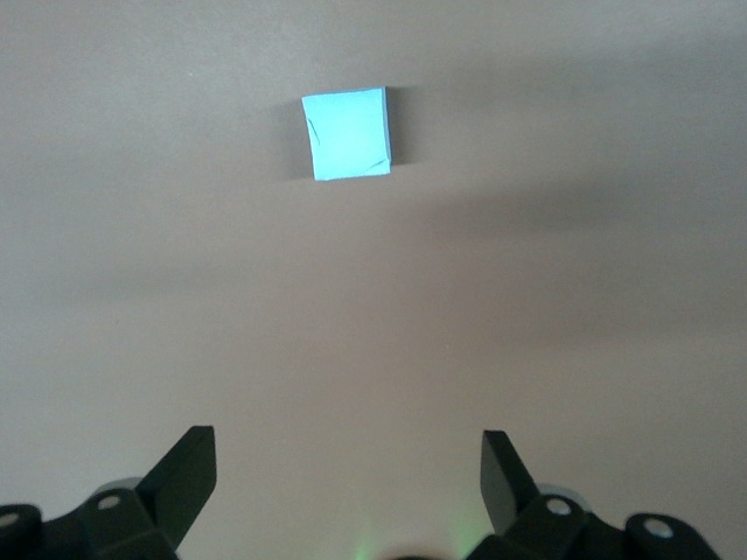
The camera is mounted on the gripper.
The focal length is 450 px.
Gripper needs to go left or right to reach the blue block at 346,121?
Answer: left
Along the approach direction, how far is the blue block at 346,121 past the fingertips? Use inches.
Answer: 7.2 in
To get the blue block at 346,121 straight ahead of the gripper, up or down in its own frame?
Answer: up
